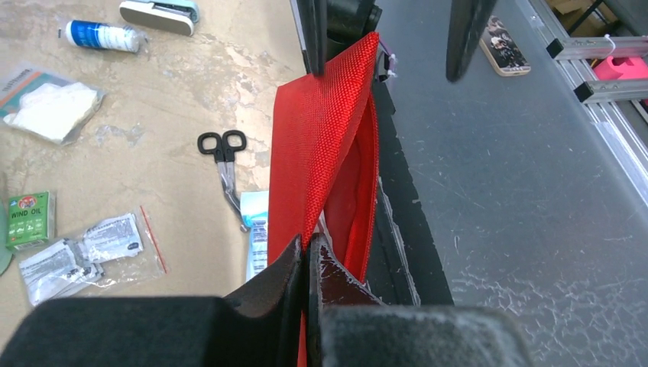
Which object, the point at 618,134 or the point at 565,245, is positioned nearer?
the point at 565,245

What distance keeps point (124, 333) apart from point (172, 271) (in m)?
0.368

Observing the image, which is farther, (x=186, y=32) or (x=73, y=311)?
(x=186, y=32)

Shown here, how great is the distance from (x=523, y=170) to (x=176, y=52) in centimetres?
56.2

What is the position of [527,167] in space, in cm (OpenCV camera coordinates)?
(31.3, -3.0, 51.3)

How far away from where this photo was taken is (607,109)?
619 mm

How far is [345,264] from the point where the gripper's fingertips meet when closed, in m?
0.037

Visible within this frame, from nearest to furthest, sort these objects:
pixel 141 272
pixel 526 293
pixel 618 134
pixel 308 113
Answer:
pixel 308 113 → pixel 141 272 → pixel 526 293 → pixel 618 134

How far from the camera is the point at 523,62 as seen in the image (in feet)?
2.025

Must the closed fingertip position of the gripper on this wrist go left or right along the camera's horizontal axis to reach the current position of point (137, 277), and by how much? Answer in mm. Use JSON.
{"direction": "left", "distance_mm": 196}

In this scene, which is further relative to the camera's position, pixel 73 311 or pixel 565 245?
pixel 565 245

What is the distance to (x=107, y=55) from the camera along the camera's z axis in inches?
18.26

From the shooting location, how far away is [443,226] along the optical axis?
0.440 m

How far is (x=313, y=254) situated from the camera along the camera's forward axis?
0.118 meters

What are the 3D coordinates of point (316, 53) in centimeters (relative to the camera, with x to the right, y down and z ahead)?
(-0.5, -5.2, 13.0)

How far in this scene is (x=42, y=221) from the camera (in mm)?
337

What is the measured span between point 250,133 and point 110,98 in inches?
7.50

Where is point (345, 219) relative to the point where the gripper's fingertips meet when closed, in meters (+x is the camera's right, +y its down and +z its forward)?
(0.017, -0.007, 0.030)

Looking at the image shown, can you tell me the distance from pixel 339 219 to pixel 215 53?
436mm

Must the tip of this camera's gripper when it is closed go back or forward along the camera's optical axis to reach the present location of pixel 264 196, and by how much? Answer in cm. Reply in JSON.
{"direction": "forward", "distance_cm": 24.3}

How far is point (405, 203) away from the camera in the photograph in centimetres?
44.4

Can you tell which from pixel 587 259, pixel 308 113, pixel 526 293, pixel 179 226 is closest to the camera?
pixel 308 113

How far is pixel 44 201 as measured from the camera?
34.7cm

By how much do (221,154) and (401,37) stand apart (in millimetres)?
391

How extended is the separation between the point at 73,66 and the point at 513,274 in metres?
0.657

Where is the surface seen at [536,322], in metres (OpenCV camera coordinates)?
(0.259, 0.169, 0.406)

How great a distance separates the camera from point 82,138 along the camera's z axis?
0.403 meters
